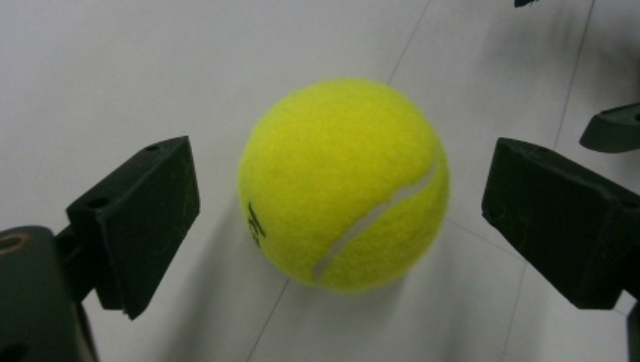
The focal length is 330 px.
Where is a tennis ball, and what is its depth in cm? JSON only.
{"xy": [343, 184], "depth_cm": 7.7}
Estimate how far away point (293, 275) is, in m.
0.092
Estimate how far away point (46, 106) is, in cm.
13.2
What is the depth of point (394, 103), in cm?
8.9
